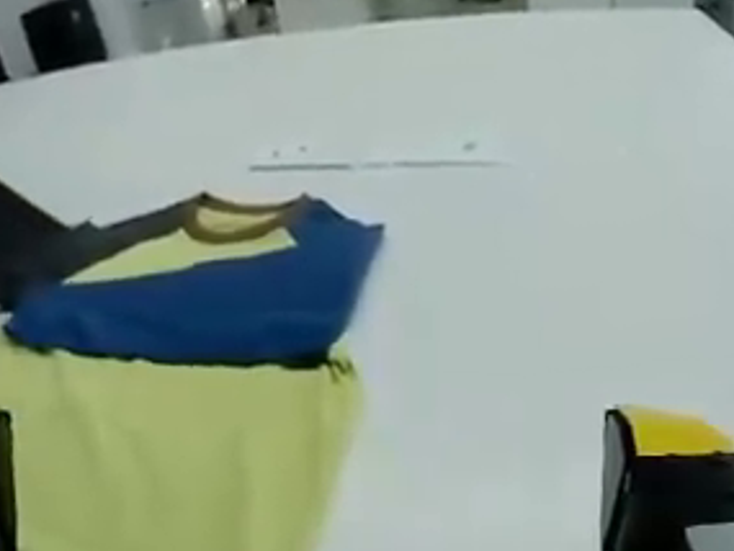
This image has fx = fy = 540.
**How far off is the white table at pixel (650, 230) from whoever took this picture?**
43 cm

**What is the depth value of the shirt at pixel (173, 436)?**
34 cm

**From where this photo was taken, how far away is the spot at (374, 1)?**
259 cm

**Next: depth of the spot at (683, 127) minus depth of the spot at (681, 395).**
24 cm

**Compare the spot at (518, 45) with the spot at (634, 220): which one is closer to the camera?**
the spot at (634, 220)

